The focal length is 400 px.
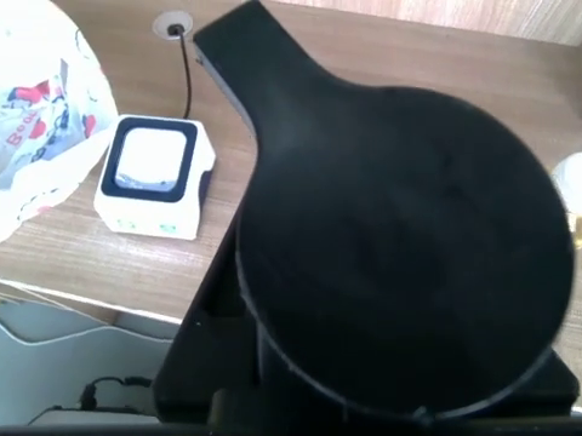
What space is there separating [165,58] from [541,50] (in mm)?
533

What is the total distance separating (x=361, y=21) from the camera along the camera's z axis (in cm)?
57.3

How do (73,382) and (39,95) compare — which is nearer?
(39,95)

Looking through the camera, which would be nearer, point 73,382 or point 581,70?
point 581,70

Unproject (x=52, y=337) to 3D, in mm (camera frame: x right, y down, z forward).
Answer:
(-654, 328, 1079)

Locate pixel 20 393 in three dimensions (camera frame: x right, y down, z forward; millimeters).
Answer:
(-704, 456, 1020)

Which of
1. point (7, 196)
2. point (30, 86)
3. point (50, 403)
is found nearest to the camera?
point (7, 196)

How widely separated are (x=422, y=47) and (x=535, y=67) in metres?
0.16

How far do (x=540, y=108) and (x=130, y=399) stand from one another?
42.72 inches

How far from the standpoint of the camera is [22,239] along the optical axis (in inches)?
17.06

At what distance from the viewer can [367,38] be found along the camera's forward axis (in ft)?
1.85

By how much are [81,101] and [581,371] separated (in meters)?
0.62

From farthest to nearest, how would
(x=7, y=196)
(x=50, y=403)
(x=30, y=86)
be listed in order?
(x=50, y=403), (x=30, y=86), (x=7, y=196)

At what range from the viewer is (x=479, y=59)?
1.835 ft

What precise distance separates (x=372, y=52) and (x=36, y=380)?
1.13 meters

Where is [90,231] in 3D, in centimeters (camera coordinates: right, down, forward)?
(-22.3, 1.5, 43.8)

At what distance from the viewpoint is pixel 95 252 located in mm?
427

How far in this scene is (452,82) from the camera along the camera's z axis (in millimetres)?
534

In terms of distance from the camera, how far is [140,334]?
1.07 meters

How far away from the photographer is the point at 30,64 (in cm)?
49.4

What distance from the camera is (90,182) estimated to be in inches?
18.18

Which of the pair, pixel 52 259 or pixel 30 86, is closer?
pixel 52 259

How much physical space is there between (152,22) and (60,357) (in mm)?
917
